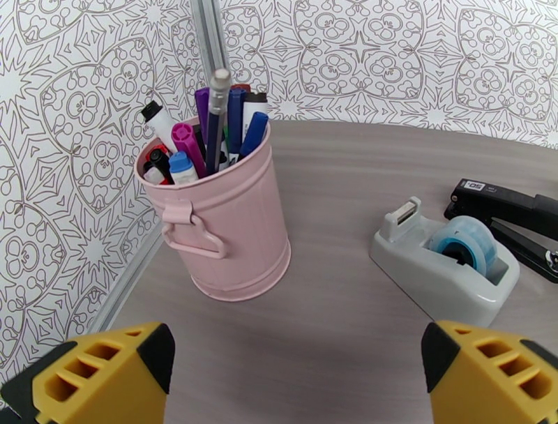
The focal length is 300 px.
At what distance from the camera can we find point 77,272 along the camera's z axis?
244mm

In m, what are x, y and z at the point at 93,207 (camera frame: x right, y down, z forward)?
(-0.212, 0.002, 0.265)

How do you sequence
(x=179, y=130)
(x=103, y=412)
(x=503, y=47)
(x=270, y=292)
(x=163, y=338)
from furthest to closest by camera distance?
(x=503, y=47) > (x=270, y=292) > (x=179, y=130) > (x=163, y=338) > (x=103, y=412)

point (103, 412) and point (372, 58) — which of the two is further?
point (372, 58)

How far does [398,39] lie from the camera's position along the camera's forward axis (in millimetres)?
347

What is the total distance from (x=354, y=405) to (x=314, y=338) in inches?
2.27

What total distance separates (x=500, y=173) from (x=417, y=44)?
213mm

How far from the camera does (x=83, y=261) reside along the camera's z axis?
25.3 centimetres

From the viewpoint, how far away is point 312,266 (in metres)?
0.236

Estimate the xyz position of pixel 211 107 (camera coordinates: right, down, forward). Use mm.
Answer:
(-31, -40, 112)

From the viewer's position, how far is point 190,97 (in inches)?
16.04

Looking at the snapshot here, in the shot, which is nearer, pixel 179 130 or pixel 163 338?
pixel 163 338

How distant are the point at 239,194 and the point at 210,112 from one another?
0.056m

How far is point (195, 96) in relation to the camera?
0.539 feet

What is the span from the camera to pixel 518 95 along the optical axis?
317mm

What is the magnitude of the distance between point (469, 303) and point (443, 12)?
37.9 centimetres

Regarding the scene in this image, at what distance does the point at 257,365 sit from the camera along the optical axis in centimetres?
17.5
